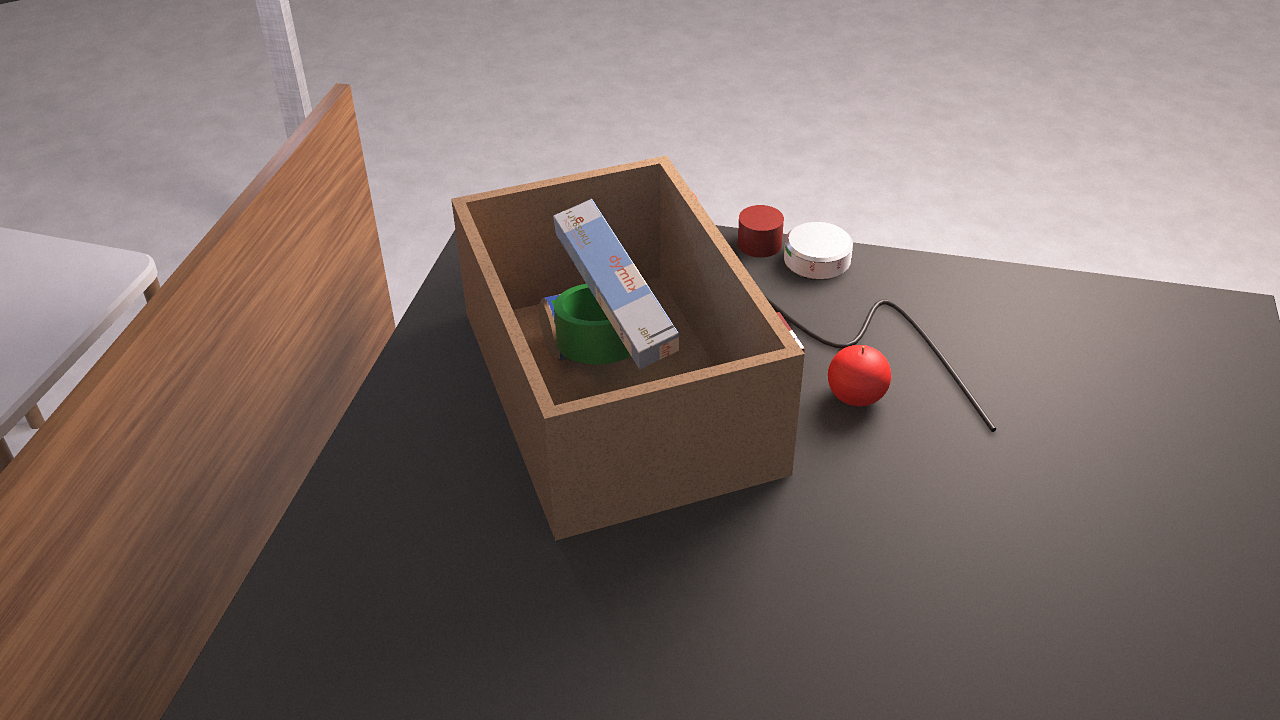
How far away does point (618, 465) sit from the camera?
118.3cm

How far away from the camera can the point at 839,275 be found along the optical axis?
1536 millimetres

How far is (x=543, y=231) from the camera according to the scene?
1.435 metres

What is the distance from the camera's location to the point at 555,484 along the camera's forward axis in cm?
117.0

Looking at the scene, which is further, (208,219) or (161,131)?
(161,131)

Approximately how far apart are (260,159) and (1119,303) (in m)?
2.219

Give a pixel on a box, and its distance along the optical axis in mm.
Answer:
(616, 284), 1258 mm

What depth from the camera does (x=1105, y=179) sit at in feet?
9.602

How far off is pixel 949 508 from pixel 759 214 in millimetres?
496

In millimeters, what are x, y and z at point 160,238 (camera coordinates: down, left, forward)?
(-278, 1097, 2791)

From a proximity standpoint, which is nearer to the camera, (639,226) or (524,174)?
(639,226)

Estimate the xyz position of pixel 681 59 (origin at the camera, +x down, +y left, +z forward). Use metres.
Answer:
(-0.839, -0.116, 3.405)

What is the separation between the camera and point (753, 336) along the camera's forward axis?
1259mm

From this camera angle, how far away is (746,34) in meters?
3.514

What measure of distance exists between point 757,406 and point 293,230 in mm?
681

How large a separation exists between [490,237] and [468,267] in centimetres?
5.9

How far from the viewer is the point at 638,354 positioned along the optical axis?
1.223 meters

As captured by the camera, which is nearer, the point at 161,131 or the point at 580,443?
the point at 580,443
